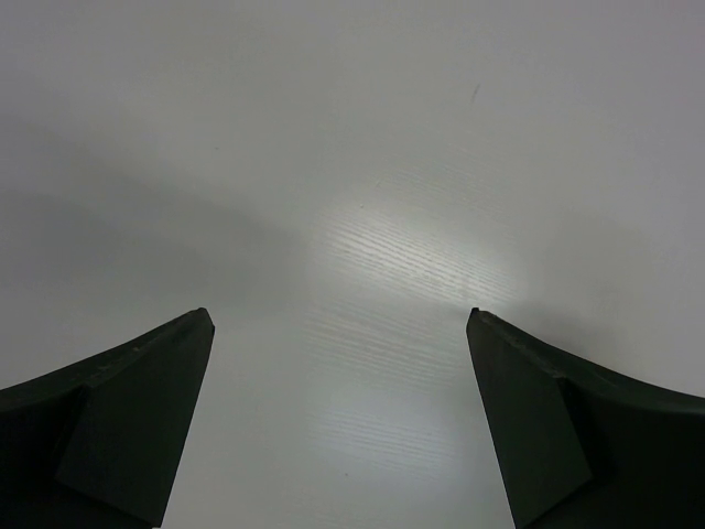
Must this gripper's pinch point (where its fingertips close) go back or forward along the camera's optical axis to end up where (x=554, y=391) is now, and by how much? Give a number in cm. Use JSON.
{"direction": "back", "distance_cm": 6.7}

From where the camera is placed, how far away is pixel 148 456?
0.104 meters

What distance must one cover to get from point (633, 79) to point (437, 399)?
0.337 metres

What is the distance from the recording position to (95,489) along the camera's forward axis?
0.083m

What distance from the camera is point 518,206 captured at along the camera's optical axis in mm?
376

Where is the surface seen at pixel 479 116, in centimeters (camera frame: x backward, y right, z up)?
(-35.8, 10.3, 12.4)

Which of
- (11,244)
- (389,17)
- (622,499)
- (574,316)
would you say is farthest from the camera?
(574,316)

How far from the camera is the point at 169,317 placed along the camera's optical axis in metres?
0.324

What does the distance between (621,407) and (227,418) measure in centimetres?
33.0

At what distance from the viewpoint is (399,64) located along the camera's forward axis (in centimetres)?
33.9

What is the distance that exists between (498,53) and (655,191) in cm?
20.3

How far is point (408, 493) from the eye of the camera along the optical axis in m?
0.387

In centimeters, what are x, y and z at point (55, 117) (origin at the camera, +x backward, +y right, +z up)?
(-29.3, -20.7, 10.1)

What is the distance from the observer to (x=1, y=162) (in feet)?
0.950

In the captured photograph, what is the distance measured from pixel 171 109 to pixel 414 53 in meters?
0.191

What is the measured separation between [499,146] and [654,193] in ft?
0.556

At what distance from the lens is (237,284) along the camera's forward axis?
0.333m

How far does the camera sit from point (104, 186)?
305mm

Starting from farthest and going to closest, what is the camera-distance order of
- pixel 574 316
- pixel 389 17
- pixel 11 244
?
pixel 574 316, pixel 389 17, pixel 11 244

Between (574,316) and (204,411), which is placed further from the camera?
(574,316)

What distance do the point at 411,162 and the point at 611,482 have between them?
30.8 centimetres

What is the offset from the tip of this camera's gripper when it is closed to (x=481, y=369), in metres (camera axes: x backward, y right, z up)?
(0.017, 0.045, -0.014)

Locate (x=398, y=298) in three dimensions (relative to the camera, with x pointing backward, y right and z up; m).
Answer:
(-0.362, 0.035, -0.028)

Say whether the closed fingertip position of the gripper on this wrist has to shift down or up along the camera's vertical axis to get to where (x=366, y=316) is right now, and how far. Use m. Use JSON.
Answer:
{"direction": "down", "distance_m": 0.024}

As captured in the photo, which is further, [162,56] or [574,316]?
[574,316]

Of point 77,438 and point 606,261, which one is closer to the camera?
point 77,438

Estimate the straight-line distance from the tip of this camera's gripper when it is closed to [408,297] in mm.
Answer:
220
